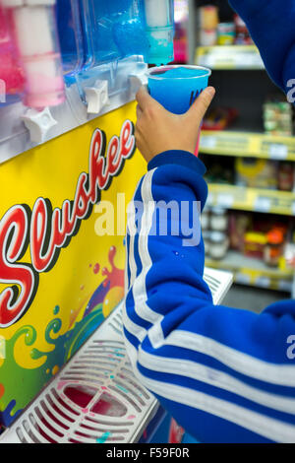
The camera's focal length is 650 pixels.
What's the distance to the cup rim seen at (174,66) from the camera position?
Approximately 35.8 inches.
Depth reading at the point at (271,24)?
Approximately 35.1 inches.
Camera-wise, the point at (222,377) or the point at (191,92), which is closer?
The point at (222,377).
Tell me the distance from the camera to the point at (35,43).
Approximately 29.8 inches.
What is the direct line distance between the point at (222,377) and the cup rim seen at (174,66)?
Approximately 17.2 inches.
